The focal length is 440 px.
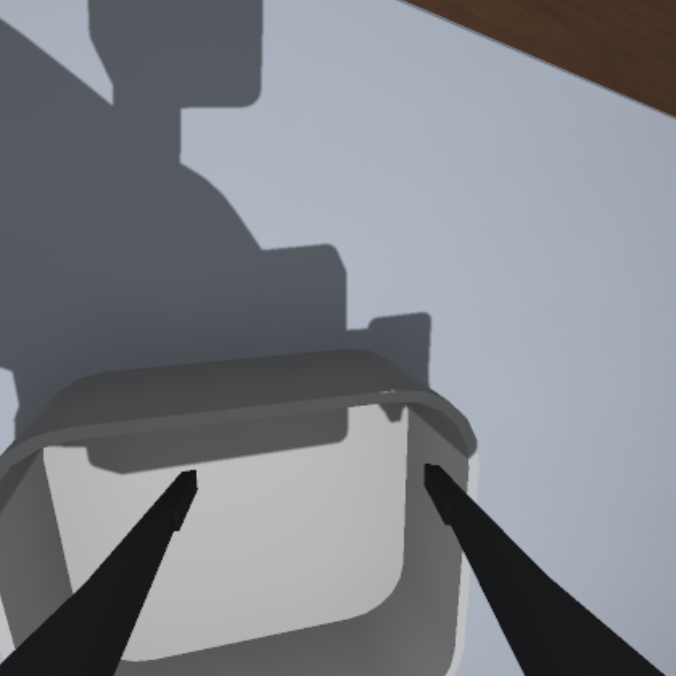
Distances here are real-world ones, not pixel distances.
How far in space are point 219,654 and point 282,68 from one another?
250 millimetres

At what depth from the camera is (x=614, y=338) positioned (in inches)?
8.98

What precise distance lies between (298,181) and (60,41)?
0.286ft

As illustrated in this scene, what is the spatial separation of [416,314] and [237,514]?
0.385ft

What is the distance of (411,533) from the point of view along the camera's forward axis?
0.209 metres

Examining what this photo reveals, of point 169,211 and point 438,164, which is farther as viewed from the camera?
point 438,164

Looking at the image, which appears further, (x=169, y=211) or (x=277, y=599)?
(x=277, y=599)

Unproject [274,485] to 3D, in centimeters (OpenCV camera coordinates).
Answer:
(-2.9, 6.5, 19.0)

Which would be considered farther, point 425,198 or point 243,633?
point 243,633

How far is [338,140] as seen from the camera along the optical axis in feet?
0.551

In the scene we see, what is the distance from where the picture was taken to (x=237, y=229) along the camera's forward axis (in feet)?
0.539

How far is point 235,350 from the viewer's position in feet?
0.573

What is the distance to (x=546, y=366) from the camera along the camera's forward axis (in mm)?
221

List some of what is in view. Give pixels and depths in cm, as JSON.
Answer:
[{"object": "bin", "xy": [263, 557], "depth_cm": 19.7}]

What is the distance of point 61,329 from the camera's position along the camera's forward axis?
15.4cm

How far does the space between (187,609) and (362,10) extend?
0.254 m

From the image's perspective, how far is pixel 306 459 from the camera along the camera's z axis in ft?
0.630

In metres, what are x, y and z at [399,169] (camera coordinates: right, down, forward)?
(0.023, -0.066, 0.177)
